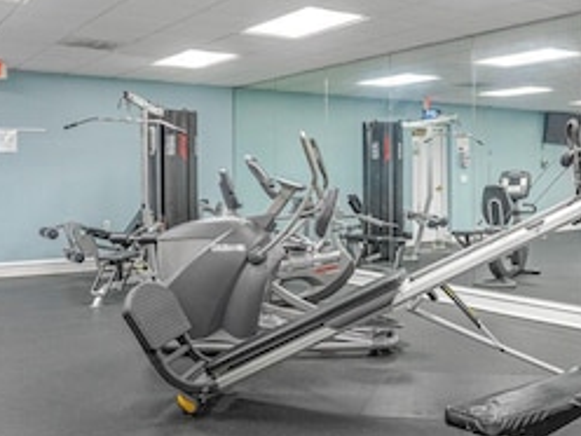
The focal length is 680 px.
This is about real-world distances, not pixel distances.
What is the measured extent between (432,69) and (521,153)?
164 inches

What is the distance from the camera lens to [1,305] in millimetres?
7443

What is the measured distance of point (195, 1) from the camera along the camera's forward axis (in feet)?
17.9

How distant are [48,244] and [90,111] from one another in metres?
1.82

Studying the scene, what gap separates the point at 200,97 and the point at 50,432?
7311 millimetres

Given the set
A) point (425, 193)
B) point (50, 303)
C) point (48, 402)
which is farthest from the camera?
point (425, 193)

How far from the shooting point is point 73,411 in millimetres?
4012

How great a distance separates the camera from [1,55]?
831 cm

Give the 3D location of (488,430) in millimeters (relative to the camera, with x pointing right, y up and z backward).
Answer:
(643, -674, -2174)

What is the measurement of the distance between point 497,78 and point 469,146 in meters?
1.04

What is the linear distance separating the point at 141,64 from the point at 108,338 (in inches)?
158

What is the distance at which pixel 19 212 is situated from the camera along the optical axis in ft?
31.4

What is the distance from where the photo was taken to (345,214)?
8.85m

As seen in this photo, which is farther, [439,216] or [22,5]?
[439,216]

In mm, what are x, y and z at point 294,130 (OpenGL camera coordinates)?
(110, 1315, -10091)

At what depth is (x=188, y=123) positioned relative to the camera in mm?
8738

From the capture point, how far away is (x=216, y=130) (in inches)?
417

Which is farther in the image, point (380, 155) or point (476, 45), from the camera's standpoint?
point (380, 155)

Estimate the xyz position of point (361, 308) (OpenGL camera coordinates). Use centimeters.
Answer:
(36, -42, -330)

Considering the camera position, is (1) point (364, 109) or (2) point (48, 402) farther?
(1) point (364, 109)

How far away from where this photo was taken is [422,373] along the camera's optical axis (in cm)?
435

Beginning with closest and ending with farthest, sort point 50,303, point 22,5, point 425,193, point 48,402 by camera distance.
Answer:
point 48,402 → point 22,5 → point 50,303 → point 425,193

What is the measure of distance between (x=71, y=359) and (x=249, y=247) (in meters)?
1.59
